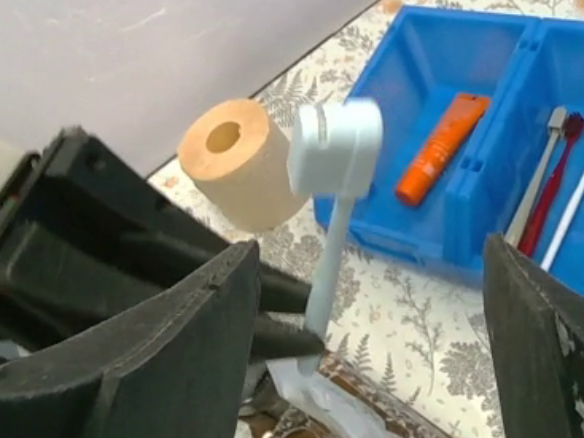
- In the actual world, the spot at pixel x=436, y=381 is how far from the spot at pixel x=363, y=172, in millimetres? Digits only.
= 411
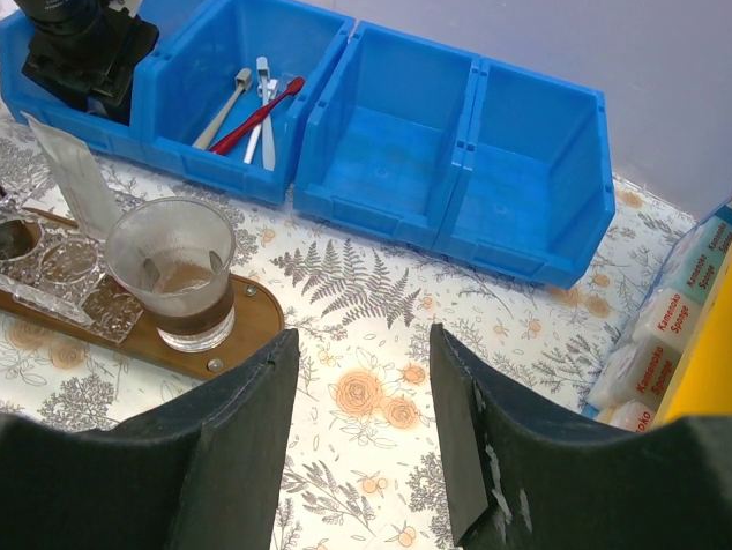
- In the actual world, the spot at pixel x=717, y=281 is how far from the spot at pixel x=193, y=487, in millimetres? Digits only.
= 441
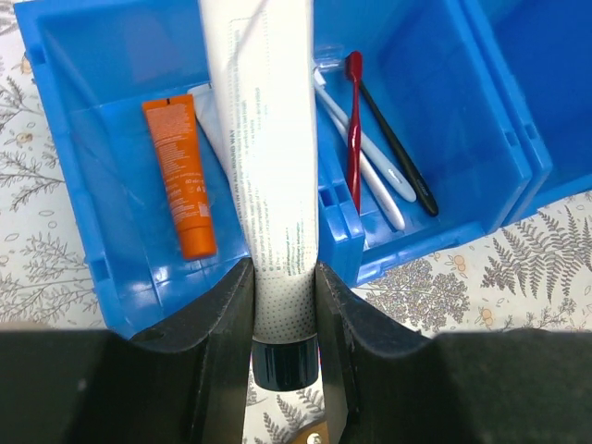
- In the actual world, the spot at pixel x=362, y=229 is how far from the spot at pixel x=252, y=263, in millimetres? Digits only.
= 117
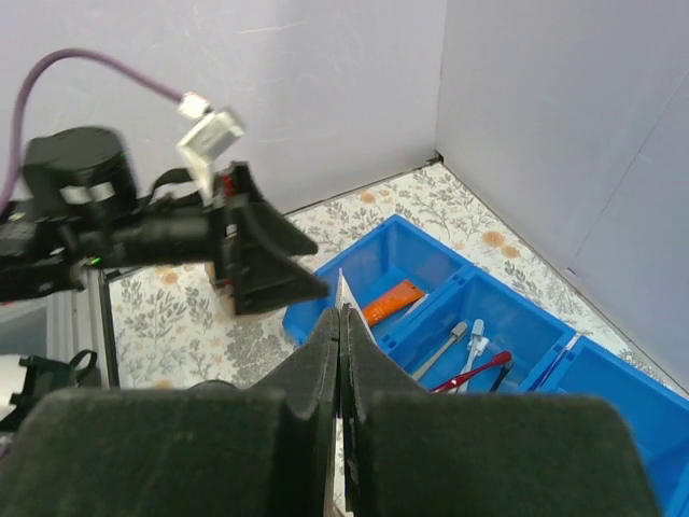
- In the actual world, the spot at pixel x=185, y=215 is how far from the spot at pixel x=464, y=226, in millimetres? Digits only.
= 565
